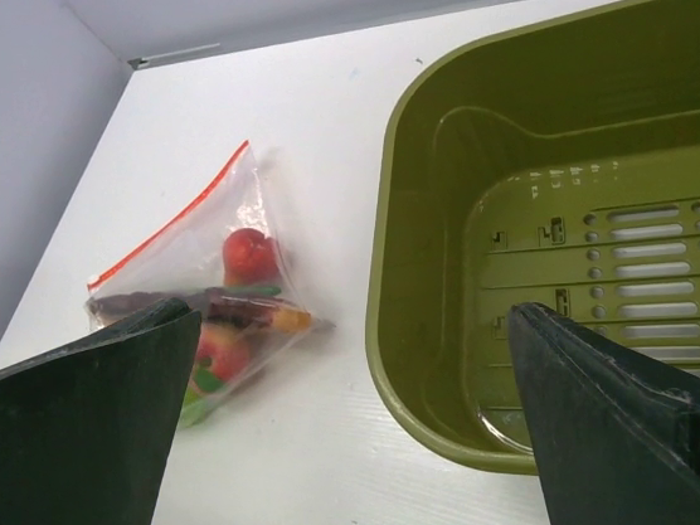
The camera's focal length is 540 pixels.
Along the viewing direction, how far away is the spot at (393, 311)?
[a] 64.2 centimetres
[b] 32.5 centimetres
[b] 32.5 centimetres
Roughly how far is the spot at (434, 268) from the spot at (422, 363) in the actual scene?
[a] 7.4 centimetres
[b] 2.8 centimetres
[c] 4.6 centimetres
[a] 7.4 centimetres
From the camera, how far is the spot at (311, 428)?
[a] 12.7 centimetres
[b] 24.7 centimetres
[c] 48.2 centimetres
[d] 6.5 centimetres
[c] 48.2 centimetres
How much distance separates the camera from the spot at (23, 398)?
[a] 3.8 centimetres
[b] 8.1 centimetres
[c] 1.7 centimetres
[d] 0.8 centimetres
[b] 8.1 centimetres
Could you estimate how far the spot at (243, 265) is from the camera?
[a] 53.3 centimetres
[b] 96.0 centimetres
[a] 53.3 centimetres
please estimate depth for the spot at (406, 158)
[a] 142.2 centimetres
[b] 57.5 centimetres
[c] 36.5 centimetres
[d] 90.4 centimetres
[c] 36.5 centimetres
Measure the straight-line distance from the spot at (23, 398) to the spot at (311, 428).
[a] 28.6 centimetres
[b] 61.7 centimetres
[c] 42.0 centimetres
[c] 42.0 centimetres
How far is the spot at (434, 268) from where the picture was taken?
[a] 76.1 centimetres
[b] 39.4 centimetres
[b] 39.4 centimetres
